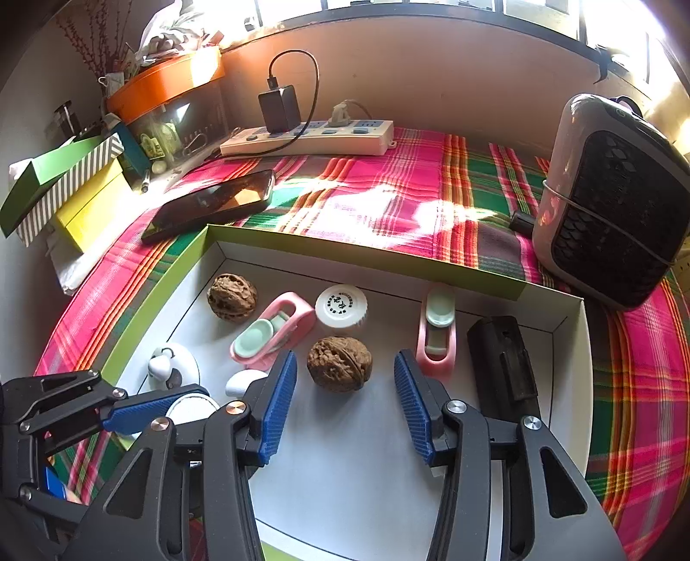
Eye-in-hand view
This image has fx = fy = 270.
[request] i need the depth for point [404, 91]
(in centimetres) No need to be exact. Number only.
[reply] 33
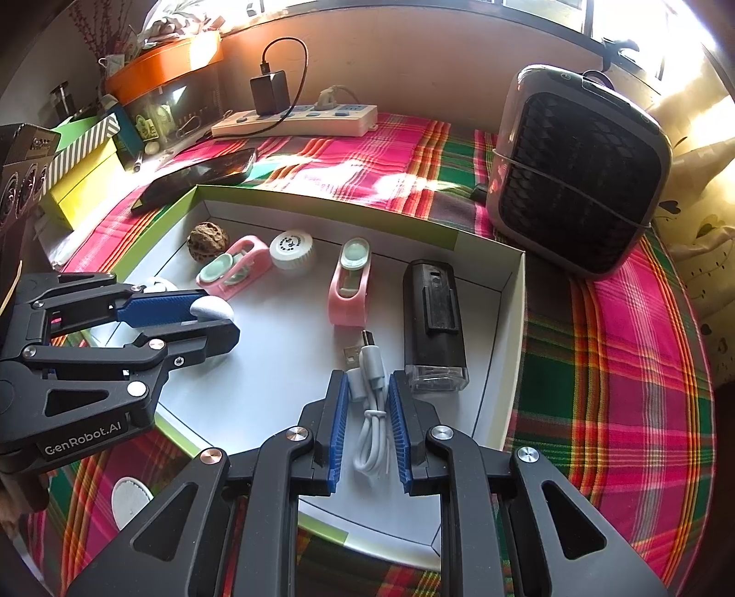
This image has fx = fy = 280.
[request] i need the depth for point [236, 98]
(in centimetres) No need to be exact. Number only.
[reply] 43
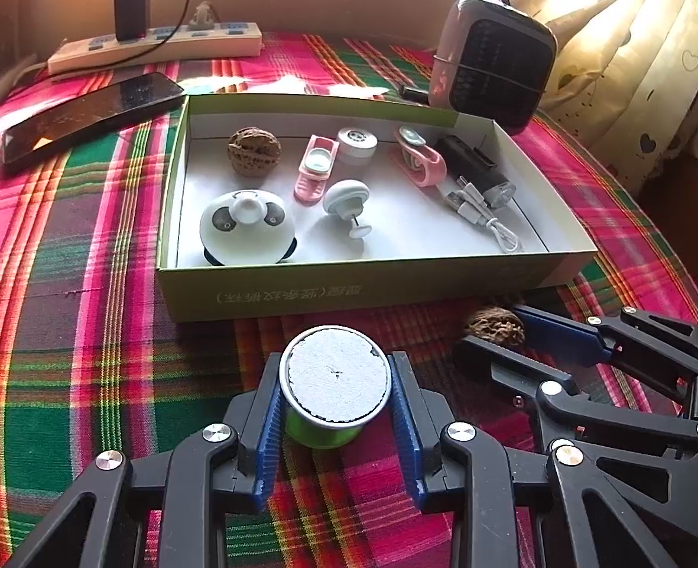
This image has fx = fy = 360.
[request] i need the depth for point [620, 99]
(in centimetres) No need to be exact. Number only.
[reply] 53
